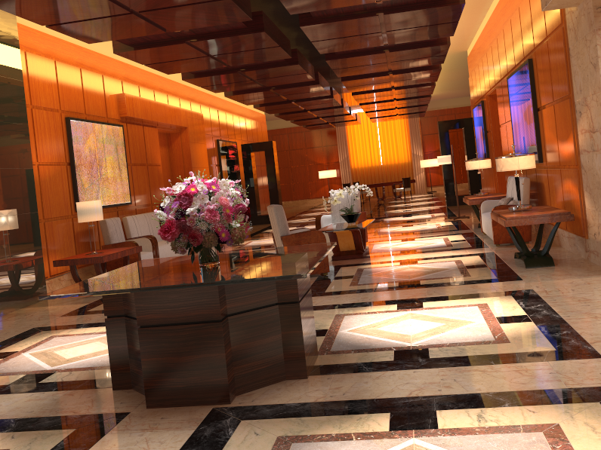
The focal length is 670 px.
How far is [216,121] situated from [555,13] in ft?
39.6

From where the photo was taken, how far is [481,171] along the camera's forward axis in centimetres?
1696

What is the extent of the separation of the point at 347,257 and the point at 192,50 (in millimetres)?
3775

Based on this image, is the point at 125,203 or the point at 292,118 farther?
the point at 292,118

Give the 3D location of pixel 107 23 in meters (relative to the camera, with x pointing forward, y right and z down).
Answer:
(7.58, -2.22, -2.32)

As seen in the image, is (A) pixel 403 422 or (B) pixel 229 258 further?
(B) pixel 229 258

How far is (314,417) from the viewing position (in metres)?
3.62

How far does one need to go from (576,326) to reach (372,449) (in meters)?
2.40

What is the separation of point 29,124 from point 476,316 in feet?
21.9

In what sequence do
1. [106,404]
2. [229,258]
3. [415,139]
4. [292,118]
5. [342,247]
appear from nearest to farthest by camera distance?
[106,404], [229,258], [342,247], [292,118], [415,139]

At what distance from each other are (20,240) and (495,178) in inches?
389

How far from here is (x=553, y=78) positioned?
26.4 ft

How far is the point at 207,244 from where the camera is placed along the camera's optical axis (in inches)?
173

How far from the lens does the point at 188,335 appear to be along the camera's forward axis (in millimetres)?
3984

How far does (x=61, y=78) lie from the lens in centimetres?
1012

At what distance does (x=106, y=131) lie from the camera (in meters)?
11.4

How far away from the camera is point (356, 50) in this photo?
1140 centimetres

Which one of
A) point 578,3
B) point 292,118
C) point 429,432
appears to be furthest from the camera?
point 292,118

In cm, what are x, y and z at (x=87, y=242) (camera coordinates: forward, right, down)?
(1056, -334, 27)

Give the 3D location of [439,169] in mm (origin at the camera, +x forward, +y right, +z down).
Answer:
(30684, 6417, -2577)

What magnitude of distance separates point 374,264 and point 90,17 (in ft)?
15.6

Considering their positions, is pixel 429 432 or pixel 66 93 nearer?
pixel 429 432

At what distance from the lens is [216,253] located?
4589 millimetres
